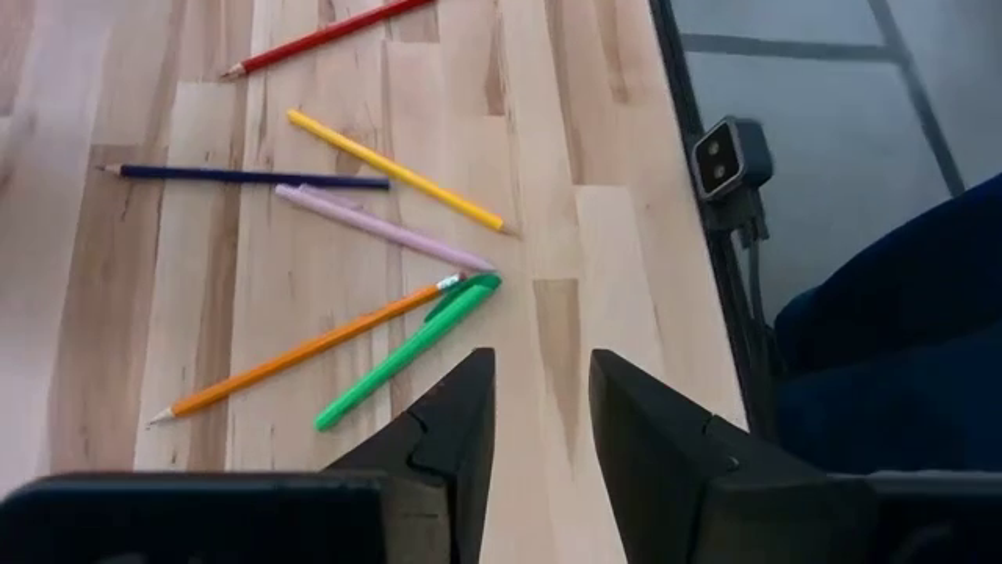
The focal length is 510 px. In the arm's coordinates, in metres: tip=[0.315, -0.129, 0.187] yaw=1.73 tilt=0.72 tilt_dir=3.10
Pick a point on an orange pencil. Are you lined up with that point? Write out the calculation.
Orange pencil: pixel (185, 406)
Going straight down, the gripper lands at: (463, 438)
Error right in the picture: about -0.154 m
Error up in the picture: about 0.015 m
Picture right, in the arm's axes = (cos(yaw), sin(yaw)) = (cos(1.73), sin(1.73)) = (-0.159, 0.987)
Picture up, in the arm's axes = (-sin(yaw), cos(yaw)) = (-0.987, -0.159)
Move = error right * picture right + error up * picture up = -0.154 * (-0.159, 0.987) + 0.015 * (-0.987, -0.159) = (0.010, -0.154) m
New position = tip + move = (0.315, -0.129) + (0.010, -0.154) = (0.325, -0.283) m
Distance to move = sqrt(0.010^2 + (-0.154)^2) = 0.154 m
Lined up (within 0.02 m)? 0.154 >= 0.02, so no
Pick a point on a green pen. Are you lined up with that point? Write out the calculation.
Green pen: pixel (472, 292)
Going straight down, the gripper lands at: (463, 438)
Error right in the picture: about 0.002 m
Error up in the picture: about 0.087 m
Picture right, in the arm's axes = (cos(yaw), sin(yaw)) = (cos(1.73), sin(1.73)) = (-0.159, 0.987)
Picture up, in the arm's axes = (-sin(yaw), cos(yaw)) = (-0.987, -0.159)
Move = error right * picture right + error up * picture up = 0.002 * (-0.159, 0.987) + 0.087 * (-0.987, -0.159) = (-0.086, -0.012) m
New position = tip + move = (0.315, -0.129) + (-0.086, -0.012) = (0.229, -0.141) m
Distance to move = sqrt((-0.086)^2 + (-0.012)^2) = 0.087 m
Lined up (within 0.02 m)? 0.087 >= 0.02, so no
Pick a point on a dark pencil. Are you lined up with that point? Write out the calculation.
Dark pencil: pixel (133, 171)
Going straight down, the gripper lands at: (463, 438)
Error right in the picture: about -0.208 m
Error up in the picture: about 0.154 m
Picture right, in the arm's axes = (cos(yaw), sin(yaw)) = (cos(1.73), sin(1.73)) = (-0.159, 0.987)
Picture up, in the arm's axes = (-sin(yaw), cos(yaw)) = (-0.987, -0.159)
Move = error right * picture right + error up * picture up = -0.208 * (-0.159, 0.987) + 0.154 * (-0.987, -0.159) = (-0.119, -0.230) m
New position = tip + move = (0.315, -0.129) + (-0.119, -0.230) = (0.196, -0.359) m
Distance to move = sqrt((-0.119)^2 + (-0.230)^2) = 0.259 m
Lined up (within 0.02 m)? 0.259 >= 0.02, so no
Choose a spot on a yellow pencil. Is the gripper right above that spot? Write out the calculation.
Yellow pencil: pixel (381, 163)
Going straight down, the gripper lands at: (463, 438)
Error right in the picture: about -0.061 m
Error up in the picture: about 0.177 m
Picture right, in the arm's axes = (cos(yaw), sin(yaw)) = (cos(1.73), sin(1.73)) = (-0.159, 0.987)
Picture up, in the arm's axes = (-sin(yaw), cos(yaw)) = (-0.987, -0.159)
Move = error right * picture right + error up * picture up = -0.061 * (-0.159, 0.987) + 0.177 * (-0.987, -0.159) = (-0.165, -0.088) m
New position = tip + move = (0.315, -0.129) + (-0.165, -0.088) = (0.150, -0.217) m
Distance to move = sqrt((-0.165)^2 + (-0.088)^2) = 0.187 m
Lined up (within 0.02 m)? 0.187 >= 0.02, so no
